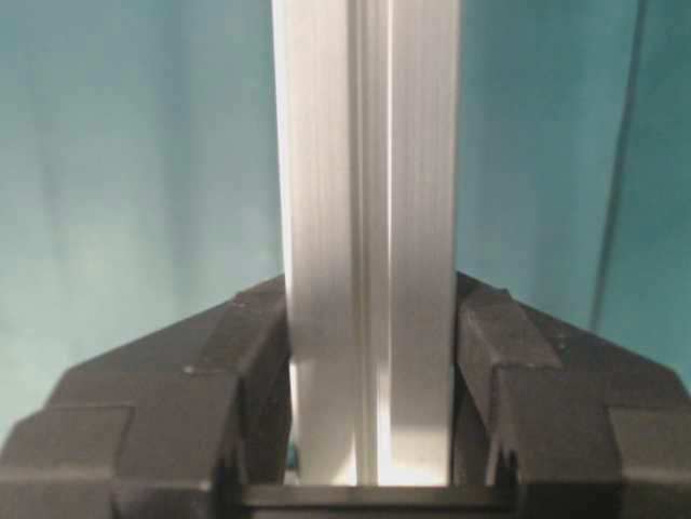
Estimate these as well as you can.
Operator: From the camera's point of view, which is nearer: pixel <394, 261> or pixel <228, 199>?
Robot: Pixel <394, 261>.
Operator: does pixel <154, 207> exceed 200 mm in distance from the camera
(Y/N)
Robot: Y.
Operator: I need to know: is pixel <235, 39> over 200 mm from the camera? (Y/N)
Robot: Y.
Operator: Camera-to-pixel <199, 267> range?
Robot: 407 mm.
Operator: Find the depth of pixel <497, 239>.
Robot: 401 mm.
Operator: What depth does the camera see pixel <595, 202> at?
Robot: 391 mm.
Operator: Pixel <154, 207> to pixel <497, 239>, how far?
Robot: 195 mm.
